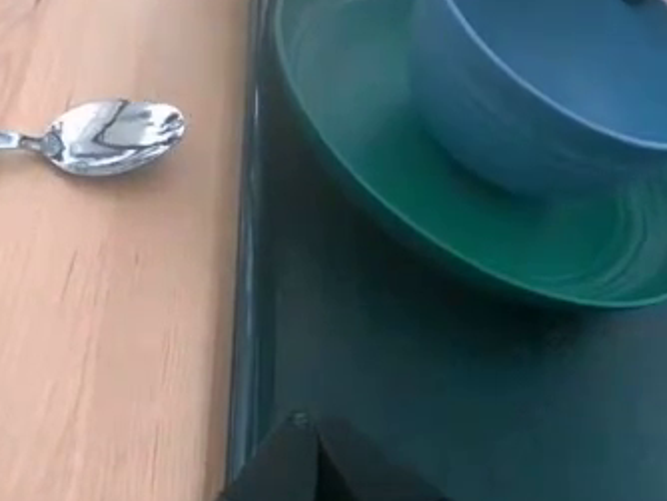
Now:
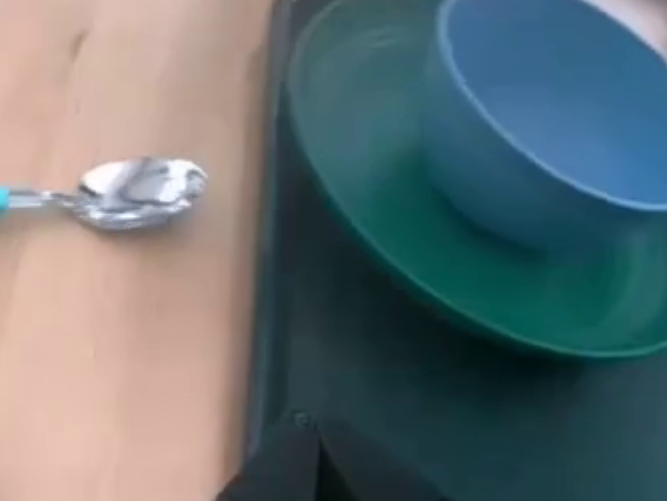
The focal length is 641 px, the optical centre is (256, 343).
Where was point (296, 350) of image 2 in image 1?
[283, 302]
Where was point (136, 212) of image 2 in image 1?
[113, 158]
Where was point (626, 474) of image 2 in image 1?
[627, 433]
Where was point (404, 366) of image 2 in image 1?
[397, 320]
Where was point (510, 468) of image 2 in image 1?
[508, 426]
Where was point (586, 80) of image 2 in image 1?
[584, 27]
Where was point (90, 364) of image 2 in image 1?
[62, 314]
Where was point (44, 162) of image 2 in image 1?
[12, 102]
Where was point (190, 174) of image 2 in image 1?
[171, 119]
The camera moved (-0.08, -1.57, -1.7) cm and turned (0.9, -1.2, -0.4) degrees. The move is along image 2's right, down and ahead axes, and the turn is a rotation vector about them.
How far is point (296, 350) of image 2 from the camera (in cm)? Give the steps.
Match in image 1: (283, 302)
Lens distortion: small
Without the rotation = (283, 302) rotated by (-0.9, 1.2, 0.4) degrees = (297, 312)
Shift in y = 312 − 350 = -38 px
Pixels from centre = 312 − 343 = -31 px
Depth = (focal length × move down − pixels from centre × move ahead) / shift = (641 × (-1.57) − (-31) × (-1.7)) / (-38) = (-1006.37 − 52.7) / (-38) = -1059.07 / (-38) = 27.9 cm
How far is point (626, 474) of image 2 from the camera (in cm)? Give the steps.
Match in image 1: (627, 433)
Lens distortion: small
Without the rotation = (627, 433) rotated by (-0.9, 1.2, 0.4) degrees = (645, 447)
Shift in y = 447 − 474 = -27 px
Pixels from centre = 447 − 343 = 104 px
Depth = (focal length × move down − pixels from centre × move ahead) / shift = (641 × (-1.57) − 104 × (-1.7)) / (-27) = (-1006.37 − (-176.8)) / (-27) = -829.57 / (-27) = 30.7 cm
